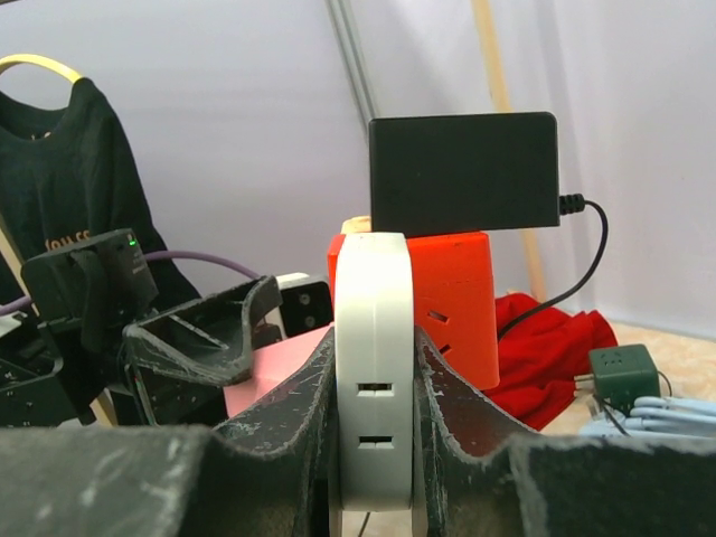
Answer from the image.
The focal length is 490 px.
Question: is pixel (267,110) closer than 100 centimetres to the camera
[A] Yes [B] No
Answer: [A] Yes

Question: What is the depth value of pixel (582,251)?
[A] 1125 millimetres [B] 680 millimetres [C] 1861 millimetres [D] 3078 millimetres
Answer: [B] 680 millimetres

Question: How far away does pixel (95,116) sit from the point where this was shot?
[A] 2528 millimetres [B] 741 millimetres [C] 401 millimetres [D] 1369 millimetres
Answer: [C] 401 millimetres

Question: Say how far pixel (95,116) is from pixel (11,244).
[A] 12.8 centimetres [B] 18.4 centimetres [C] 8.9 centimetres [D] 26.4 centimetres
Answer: [D] 26.4 centimetres

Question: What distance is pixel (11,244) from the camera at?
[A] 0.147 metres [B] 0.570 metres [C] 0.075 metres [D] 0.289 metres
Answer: [B] 0.570 metres

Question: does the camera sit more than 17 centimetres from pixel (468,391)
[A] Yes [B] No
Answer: [B] No

